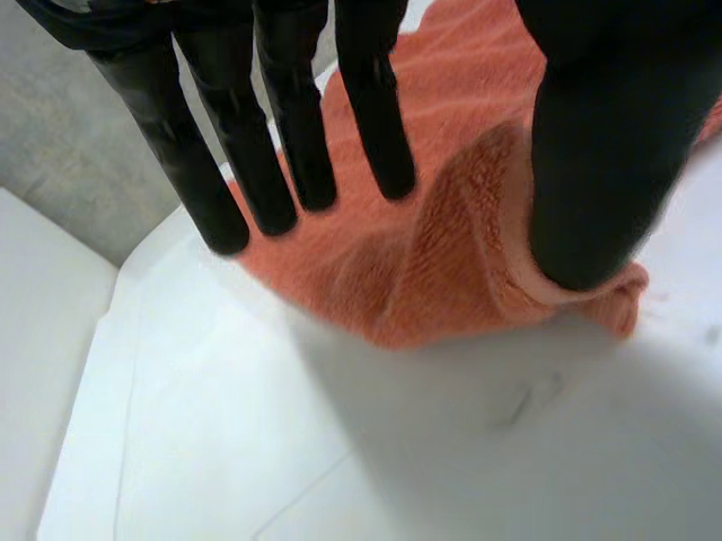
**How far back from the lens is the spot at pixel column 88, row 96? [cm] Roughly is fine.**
53 cm

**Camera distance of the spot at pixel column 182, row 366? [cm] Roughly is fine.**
30 cm

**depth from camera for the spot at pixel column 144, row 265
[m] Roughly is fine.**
0.52 m

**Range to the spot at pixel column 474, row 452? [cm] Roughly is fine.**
15 cm

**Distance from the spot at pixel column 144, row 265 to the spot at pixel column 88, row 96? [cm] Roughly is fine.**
22 cm

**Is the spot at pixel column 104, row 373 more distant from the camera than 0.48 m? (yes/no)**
No

